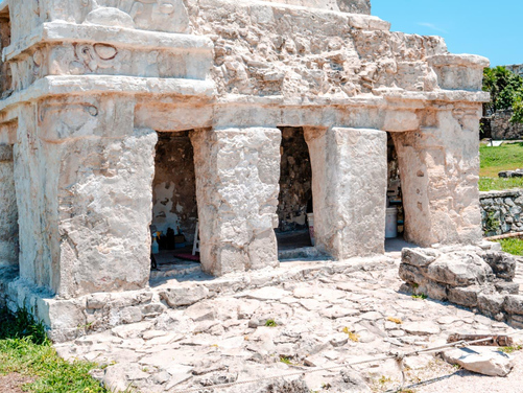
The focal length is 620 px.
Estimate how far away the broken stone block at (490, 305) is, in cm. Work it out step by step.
Endpoints: (477, 305), (503, 305)
Real size ≈ 25.4 cm
Size in pixels = 503 - 477 = 26 px
Depth = focal length · real size / size in pixels = 620 · 25.4 / 26 = 605.7 cm
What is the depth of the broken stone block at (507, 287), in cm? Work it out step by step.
Endpoints: (493, 285), (518, 289)
Real size ≈ 27.1 cm
Size in pixels = √((518 - 493)² + (289 - 285)²) = 25 px
Depth = focal length · real size / size in pixels = 620 · 27.1 / 25 = 672.1 cm
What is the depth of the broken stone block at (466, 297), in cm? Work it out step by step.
Endpoints: (448, 291), (481, 291)
Real size ≈ 33.9 cm
Size in pixels = 481 - 448 = 33 px
Depth = focal length · real size / size in pixels = 620 · 33.9 / 33 = 636.9 cm
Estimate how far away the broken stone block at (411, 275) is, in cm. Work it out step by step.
Endpoints: (398, 270), (427, 279)
Real size ≈ 33.5 cm
Size in pixels = √((427 - 398)² + (279 - 270)²) = 30 px
Depth = focal length · real size / size in pixels = 620 · 33.5 / 30 = 692.3 cm
